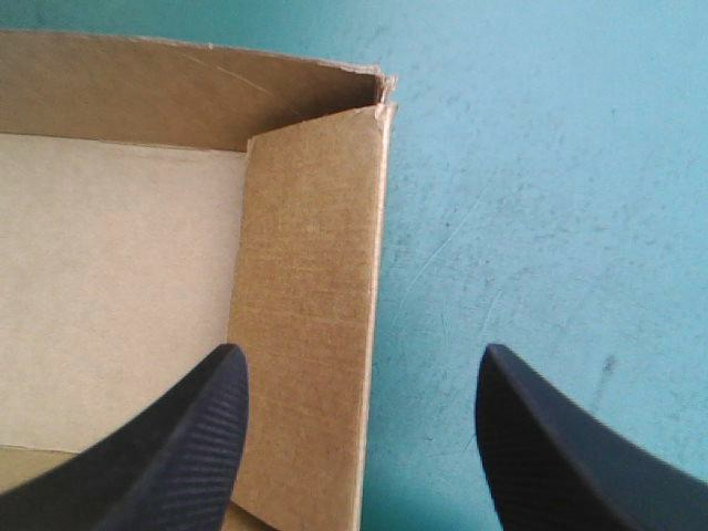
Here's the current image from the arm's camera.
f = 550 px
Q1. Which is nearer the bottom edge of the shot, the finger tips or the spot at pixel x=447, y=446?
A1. The spot at pixel x=447, y=446

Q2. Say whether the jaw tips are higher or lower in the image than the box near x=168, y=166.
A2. Lower

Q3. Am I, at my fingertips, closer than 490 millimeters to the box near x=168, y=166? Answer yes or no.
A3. Yes

